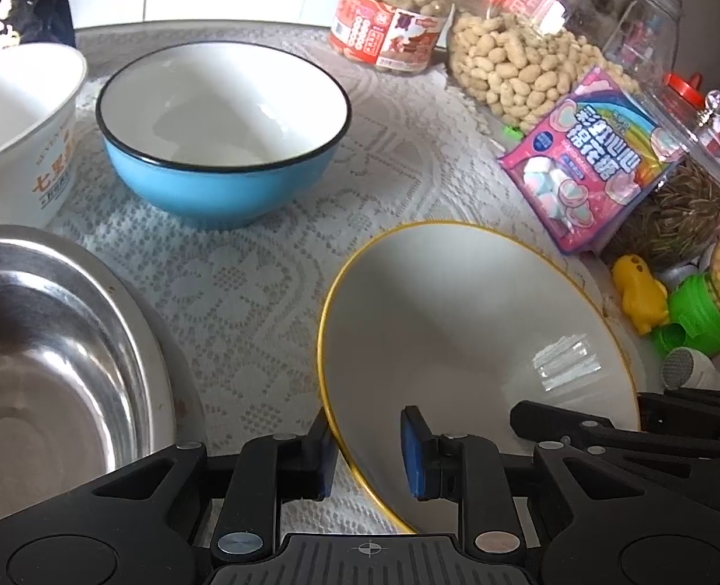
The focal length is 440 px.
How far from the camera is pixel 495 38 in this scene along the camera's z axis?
38.5 centimetres

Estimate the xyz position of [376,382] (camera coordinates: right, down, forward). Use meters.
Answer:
(0.007, 0.037, 0.176)

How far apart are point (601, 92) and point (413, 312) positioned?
28.5 centimetres

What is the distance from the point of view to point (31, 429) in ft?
0.479

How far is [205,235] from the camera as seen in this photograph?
0.242m

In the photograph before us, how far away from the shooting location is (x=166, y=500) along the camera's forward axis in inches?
2.62

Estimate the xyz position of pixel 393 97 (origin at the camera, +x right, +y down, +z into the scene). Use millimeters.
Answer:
(32, -195, 403)

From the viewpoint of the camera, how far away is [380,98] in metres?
0.395

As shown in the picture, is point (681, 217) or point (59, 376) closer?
point (59, 376)

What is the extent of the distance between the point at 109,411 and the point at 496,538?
6.53 inches

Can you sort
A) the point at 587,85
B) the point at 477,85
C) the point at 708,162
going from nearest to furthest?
the point at 708,162, the point at 587,85, the point at 477,85

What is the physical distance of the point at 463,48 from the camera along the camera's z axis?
1.385ft

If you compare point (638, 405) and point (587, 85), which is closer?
point (638, 405)

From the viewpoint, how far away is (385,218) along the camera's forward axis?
0.965 ft

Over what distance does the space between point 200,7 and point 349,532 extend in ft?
5.412

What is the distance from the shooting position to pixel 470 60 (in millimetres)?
422

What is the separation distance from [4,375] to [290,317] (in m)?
0.153
